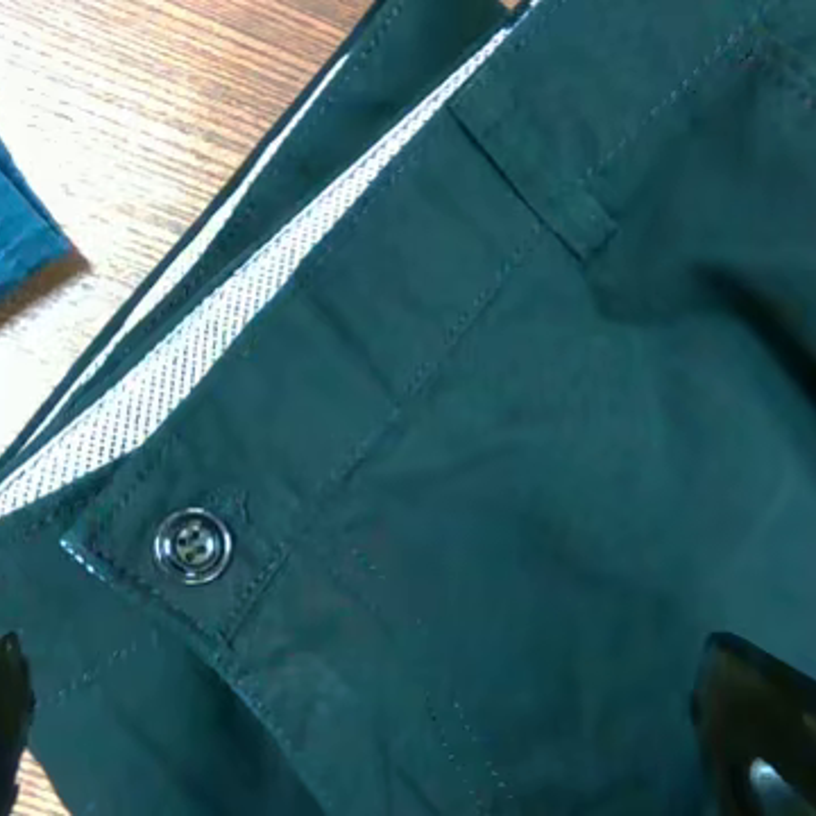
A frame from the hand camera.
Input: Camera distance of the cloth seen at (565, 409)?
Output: 177 mm.
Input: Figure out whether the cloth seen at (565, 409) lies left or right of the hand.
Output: Right.
